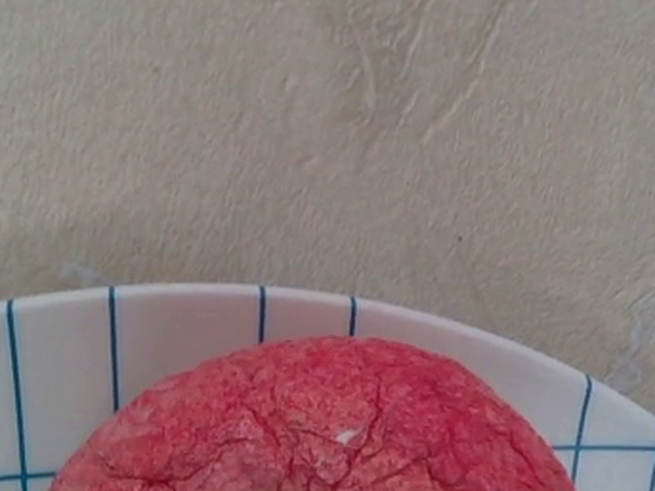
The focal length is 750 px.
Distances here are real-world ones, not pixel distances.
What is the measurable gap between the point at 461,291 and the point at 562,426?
26mm

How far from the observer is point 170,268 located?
111mm

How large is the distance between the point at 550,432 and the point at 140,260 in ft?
0.22

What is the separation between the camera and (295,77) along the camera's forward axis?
4.65 inches

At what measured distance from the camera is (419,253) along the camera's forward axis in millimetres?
120

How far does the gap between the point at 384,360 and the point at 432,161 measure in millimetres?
54

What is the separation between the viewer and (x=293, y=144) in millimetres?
117

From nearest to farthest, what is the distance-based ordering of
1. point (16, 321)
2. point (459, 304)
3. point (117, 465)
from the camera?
point (117, 465), point (16, 321), point (459, 304)

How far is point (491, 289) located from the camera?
12.2 cm

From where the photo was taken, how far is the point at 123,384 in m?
0.10

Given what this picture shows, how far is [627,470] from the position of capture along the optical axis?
113 millimetres

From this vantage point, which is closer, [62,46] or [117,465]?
[117,465]

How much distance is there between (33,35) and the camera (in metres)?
0.11

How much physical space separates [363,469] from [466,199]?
0.07 metres

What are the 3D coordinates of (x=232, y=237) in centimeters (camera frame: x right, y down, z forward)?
(-1.4, -0.1, 11.3)

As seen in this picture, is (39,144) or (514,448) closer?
(514,448)

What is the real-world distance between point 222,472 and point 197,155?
59 mm

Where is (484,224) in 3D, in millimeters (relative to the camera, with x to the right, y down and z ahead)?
(25, -3, 123)

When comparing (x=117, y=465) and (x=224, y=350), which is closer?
(x=117, y=465)

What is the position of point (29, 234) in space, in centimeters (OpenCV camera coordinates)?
(-4.3, -0.2, 10.7)

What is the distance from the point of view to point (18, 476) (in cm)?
9.6

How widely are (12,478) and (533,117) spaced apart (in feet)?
0.32

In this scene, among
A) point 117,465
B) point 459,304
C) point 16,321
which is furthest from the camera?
point 459,304
